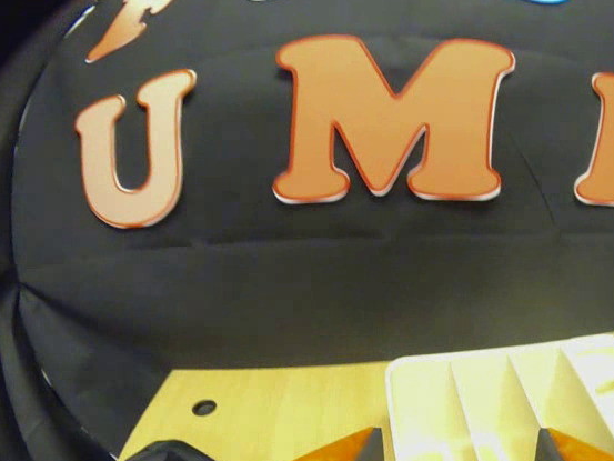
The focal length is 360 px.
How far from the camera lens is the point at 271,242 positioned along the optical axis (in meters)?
0.640

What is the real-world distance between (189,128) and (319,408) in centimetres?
62.0

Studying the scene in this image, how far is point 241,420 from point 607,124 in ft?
3.037

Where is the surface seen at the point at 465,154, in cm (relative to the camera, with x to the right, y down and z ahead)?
(24.4, -14.8, 52.6)

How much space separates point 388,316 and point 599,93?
0.636 metres

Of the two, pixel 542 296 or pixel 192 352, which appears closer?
pixel 542 296

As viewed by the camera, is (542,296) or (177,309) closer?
(542,296)

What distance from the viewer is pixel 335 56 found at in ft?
1.705

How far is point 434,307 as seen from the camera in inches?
24.88

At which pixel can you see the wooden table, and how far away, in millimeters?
[275, 413], 586 millimeters

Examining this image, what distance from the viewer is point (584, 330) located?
1.932 ft

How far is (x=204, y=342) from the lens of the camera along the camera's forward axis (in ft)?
2.456

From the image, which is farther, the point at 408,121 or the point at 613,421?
the point at 408,121

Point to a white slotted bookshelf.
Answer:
(469, 424)

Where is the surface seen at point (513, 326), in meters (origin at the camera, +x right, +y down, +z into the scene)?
(0.422, 0.221, 0.616)

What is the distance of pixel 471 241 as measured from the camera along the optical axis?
0.577 meters

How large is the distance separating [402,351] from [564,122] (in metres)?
0.605

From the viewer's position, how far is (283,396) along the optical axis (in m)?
0.640

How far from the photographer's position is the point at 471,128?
1.681ft
